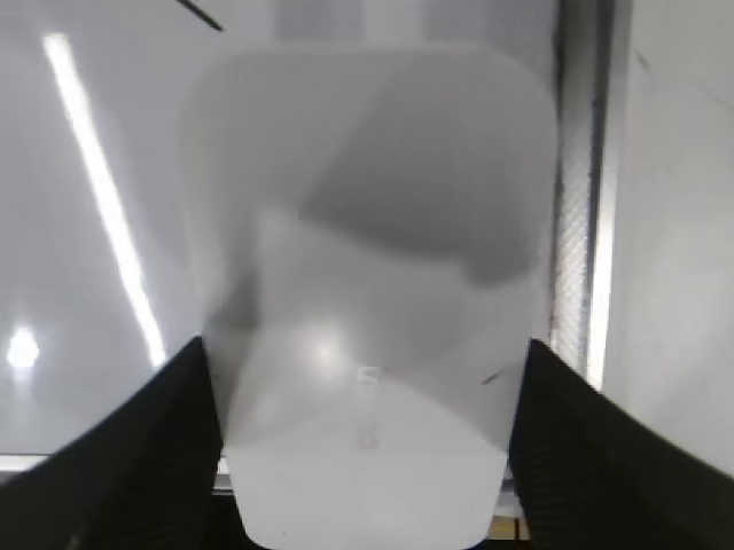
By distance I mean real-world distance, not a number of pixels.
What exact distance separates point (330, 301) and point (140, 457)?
1.54 inches

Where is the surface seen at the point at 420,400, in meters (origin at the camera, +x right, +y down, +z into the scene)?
(0.010, 0.029, 0.111)

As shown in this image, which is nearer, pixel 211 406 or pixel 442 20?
pixel 211 406

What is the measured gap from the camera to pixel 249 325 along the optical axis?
10.4cm

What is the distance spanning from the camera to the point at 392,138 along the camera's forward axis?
8.8 cm

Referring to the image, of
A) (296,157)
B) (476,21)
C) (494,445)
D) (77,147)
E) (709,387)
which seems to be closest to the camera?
(296,157)

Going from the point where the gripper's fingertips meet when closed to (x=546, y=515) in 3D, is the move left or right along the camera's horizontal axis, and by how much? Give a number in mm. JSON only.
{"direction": "right", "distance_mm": 31}

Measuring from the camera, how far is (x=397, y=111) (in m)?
0.087

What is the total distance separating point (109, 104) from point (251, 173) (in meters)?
0.111

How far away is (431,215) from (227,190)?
34 millimetres

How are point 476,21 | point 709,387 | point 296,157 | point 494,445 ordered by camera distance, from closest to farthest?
point 296,157, point 494,445, point 476,21, point 709,387

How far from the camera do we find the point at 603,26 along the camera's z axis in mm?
152

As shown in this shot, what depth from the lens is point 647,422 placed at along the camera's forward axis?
0.760ft

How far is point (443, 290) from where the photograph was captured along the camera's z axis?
10.0 centimetres

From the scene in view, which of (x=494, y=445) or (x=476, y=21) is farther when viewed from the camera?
(x=476, y=21)

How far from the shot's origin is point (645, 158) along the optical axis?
17.8cm

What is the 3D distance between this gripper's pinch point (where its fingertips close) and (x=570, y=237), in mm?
95

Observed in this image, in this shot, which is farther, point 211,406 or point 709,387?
point 709,387

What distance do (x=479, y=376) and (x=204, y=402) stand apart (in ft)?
0.168

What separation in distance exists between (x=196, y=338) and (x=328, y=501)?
4.8 cm

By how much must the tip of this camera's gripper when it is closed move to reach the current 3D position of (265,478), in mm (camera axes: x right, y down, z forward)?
(-21, 23, 1)

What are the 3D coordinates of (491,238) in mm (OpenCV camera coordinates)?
(21, -3, 96)

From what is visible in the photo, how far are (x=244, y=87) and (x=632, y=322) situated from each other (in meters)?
0.176

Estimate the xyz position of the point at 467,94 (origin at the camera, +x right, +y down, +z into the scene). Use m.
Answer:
(0.015, -0.024, 0.086)

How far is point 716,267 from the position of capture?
19.4 cm

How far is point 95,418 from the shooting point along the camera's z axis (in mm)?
247

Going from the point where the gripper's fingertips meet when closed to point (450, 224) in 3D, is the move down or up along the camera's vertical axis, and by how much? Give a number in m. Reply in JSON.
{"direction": "up", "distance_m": 0.031}
